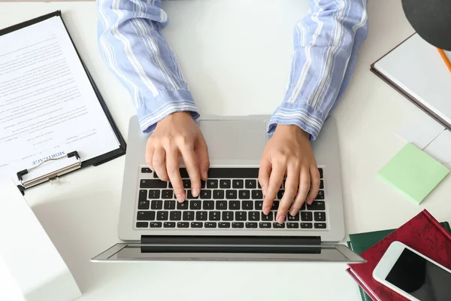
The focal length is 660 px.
**Question:** Need the bigger of the laptop keyboard and the clipboard metal clip.
**Answer:** The bigger of the two, the laptop keyboard or the clipboard metal clip, is the laptop keyboard.

**Question:** Need the bigger of the silver laptop and the laptop hinge.
**Answer:** The bigger of the two, the silver laptop or the laptop hinge, is the silver laptop.

**Question:** Where along the depth axis is the silver laptop, counting from the camera? I need it in cm.
**Answer:** The silver laptop sits 95.3 centimetres from the camera.

**Question:** In the real world, how wide is the green notebook seen at <413, 173>? I need it in cm.
**Answer:** To fit around the green notebook seen at <413, 173>, the fingers should spread 7.8 centimetres.

**Question:** Along the viewing direction, how far away is the laptop keyboard? I need it in cm.
**Answer:** The distance from the camera to the laptop keyboard is 95.4 centimetres.

